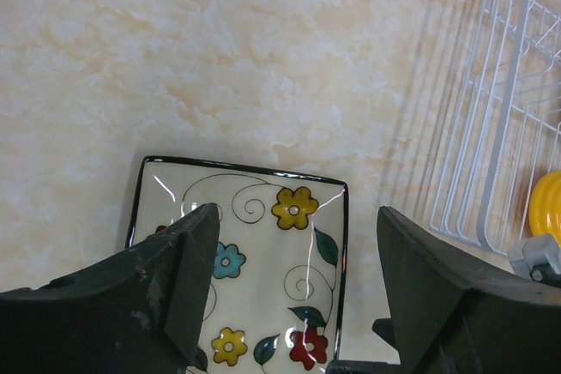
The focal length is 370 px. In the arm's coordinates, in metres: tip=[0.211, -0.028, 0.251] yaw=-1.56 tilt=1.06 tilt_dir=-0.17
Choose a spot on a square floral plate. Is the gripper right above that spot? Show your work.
Square floral plate: at (268, 246)
Spot straight below the gripper: (219, 223)
Error right in the image: about 0.050 m
Error up in the image: about -0.024 m
Image right, in the arm's axes = (cos(yaw), sin(yaw)) = (cos(-1.56), sin(-1.56)) = (0.011, -1.000)
Image up, in the arm's axes = (-sin(yaw), cos(yaw)) = (1.000, 0.011)
Move = error right * image right + error up * image up = 0.050 * (0.011, -1.000) + (-0.024) * (1.000, 0.011) = (-0.023, -0.050) m
Target = tip + move = (0.211, -0.028) + (-0.023, -0.050) = (0.188, -0.078) m
Distance to move = sqrt((-0.023)^2 + (-0.050)^2) = 0.055 m
Lined up (within 0.02 m)? 0.055 >= 0.02, so no
